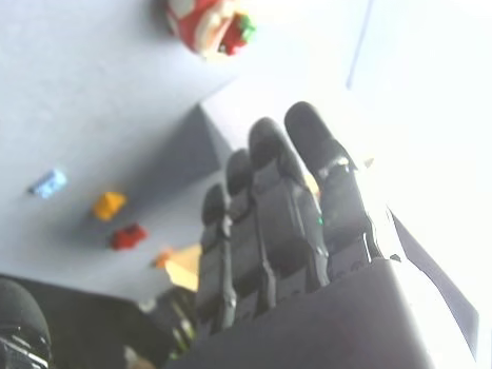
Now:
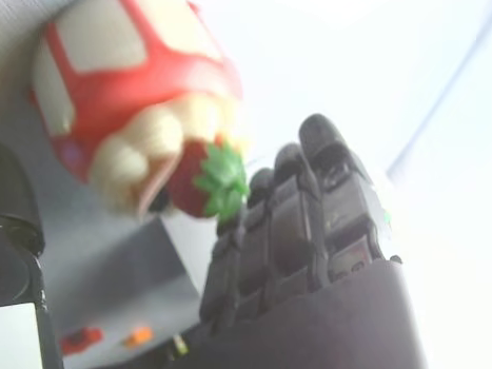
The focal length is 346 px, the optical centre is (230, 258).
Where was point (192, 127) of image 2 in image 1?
[236, 6]
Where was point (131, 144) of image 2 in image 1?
[216, 12]
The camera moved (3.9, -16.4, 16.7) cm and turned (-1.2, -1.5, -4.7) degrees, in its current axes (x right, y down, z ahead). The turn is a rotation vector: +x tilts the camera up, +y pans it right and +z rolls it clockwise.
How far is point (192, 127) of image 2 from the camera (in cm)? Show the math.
In image 1: (236, 6)
Lens distortion: small
Without the rotation = (236, 6) rotated by (1.2, 1.5, 4.7) degrees = (267, -4)
Disparity in y = -4 - 127 = -131 px
Pixels from centre = -4 - 258 = -262 px
Depth = (focal length · move down - pixels from centre · move ahead) / disparity = (346 · (-16.4) - (-262) · 16.7) / (-131) = (-5674.4 - (-4375.4)) / (-131) = -1299 / (-131) = 9.9 cm
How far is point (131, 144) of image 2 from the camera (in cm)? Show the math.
In image 1: (216, 12)
Lens distortion: small
Without the rotation = (216, 12) rotated by (1.2, 1.5, 4.7) degrees = (246, 1)
Disparity in y = 1 - 144 = -143 px
Pixels from centre = 1 - 258 = -257 px
Depth = (focal length · move down - pixels from centre · move ahead) / disparity = (346 · (-16.4) - (-257) · 16.7) / (-143) = (-5674.4 - (-4291.9)) / (-143) = -1382.5 / (-143) = 9.7 cm
